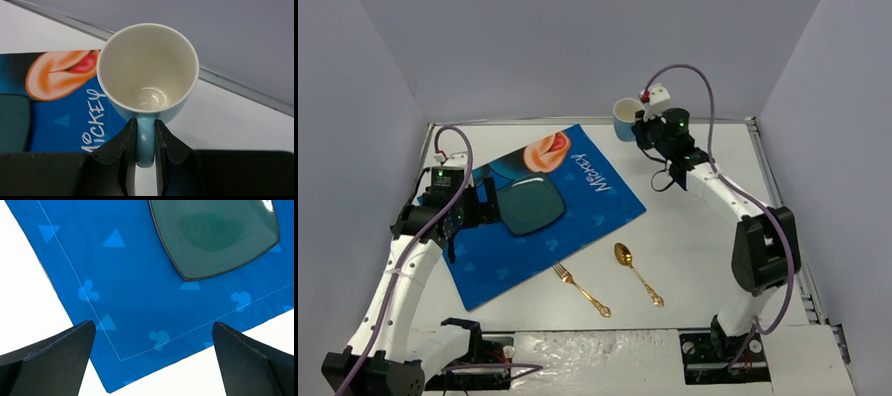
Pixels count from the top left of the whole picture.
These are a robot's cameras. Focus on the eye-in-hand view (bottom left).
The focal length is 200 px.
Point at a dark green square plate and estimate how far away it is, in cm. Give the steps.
Pixel: (211, 225)
Edges: (158, 232), (272, 203)
Size in the image = sqrt((272 - 158)^2 + (232 - 203)^2) = 118 px
Real size ≈ 18.5 cm
Depth = focal length * real size / size in the image = 200 * 18.5 / 118 = 31.4 cm
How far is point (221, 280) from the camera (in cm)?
33.3
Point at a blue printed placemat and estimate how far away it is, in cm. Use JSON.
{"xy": [127, 284], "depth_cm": 32.3}
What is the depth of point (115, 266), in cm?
31.8
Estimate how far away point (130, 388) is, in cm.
35.1
